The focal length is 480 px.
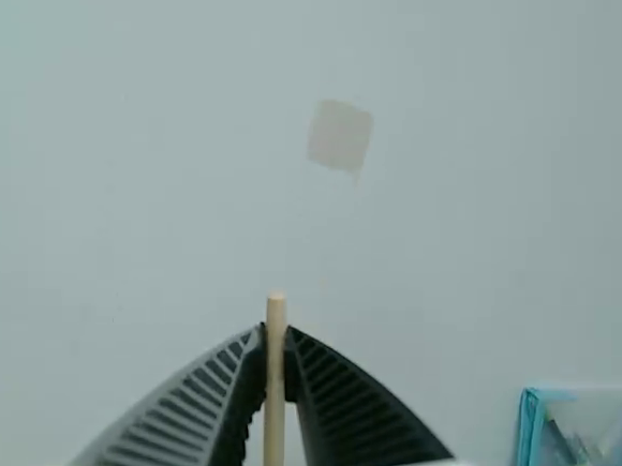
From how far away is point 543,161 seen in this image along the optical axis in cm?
51.3

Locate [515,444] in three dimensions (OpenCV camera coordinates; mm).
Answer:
(246, 255, 589)

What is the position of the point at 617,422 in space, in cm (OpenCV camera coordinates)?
(39.2, 24.3, 62.5)

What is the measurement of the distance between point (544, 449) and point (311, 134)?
0.477 meters

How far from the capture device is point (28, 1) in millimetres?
341

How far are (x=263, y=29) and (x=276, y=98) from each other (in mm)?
54

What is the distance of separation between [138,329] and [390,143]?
28.3cm

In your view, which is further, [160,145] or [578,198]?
[578,198]

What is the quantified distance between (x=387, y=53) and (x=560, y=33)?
187 millimetres

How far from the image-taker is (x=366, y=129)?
446 millimetres

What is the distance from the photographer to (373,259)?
0.482 meters

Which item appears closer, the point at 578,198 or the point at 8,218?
the point at 8,218

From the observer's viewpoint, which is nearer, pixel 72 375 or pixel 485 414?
pixel 72 375

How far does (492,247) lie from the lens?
523 mm

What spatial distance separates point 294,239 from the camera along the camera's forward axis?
0.451 meters

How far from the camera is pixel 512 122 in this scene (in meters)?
0.490

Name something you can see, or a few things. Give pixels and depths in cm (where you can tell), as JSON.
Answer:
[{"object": "pale wall", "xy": [173, 140], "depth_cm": 39.4}, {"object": "wooden chopstick", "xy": [276, 307]}, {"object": "small light-blue box", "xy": [582, 439], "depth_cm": 61.1}]

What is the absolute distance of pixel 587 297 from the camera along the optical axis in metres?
0.574
